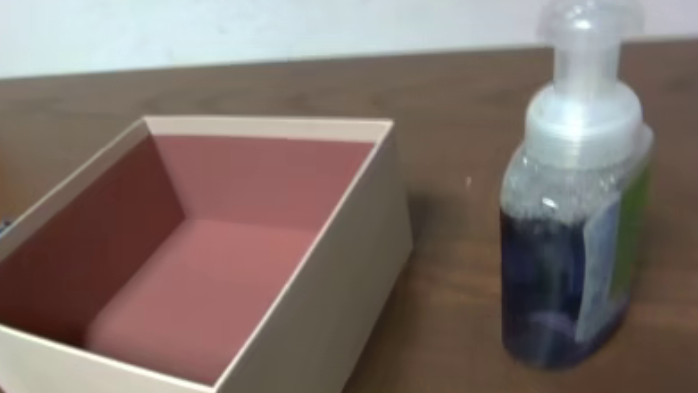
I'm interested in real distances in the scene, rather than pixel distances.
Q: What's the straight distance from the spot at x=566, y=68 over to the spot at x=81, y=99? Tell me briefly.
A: Around 662 mm, point to point.
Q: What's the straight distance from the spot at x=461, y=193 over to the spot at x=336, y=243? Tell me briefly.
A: Around 172 mm, point to point.
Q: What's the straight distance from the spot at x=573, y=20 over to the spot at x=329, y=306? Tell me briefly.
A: Around 151 mm, point to point.
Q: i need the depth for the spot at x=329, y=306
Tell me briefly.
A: About 268 mm.
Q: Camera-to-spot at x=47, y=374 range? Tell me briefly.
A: Maybe 250 mm.
